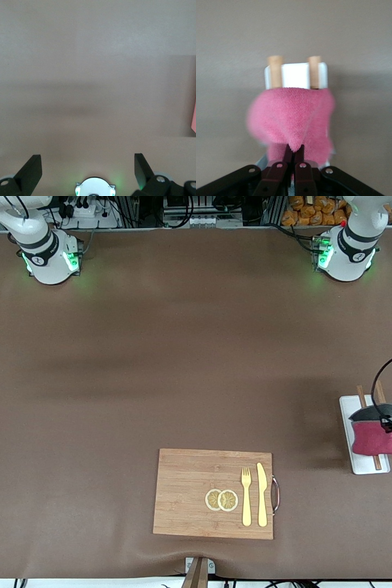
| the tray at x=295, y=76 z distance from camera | 0.274 meters |
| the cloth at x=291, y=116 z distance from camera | 0.146 meters |
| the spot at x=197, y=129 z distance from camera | 0.311 meters |
